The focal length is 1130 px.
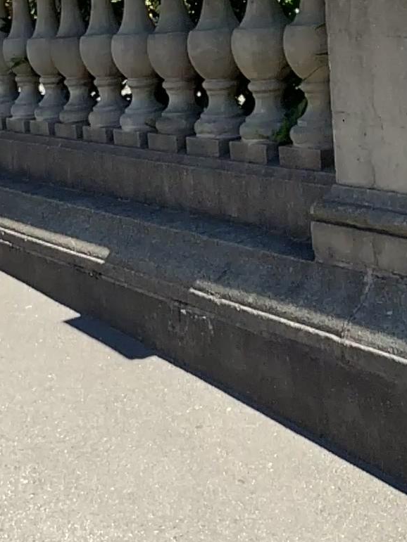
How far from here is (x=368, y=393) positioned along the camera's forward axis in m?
2.81

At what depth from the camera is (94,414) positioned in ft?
10.7

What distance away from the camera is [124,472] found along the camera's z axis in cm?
291

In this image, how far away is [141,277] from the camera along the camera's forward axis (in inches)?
144

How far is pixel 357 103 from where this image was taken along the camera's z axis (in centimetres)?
282

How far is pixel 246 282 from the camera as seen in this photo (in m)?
3.21

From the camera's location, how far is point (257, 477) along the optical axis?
2.84 metres

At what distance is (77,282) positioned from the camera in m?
4.11
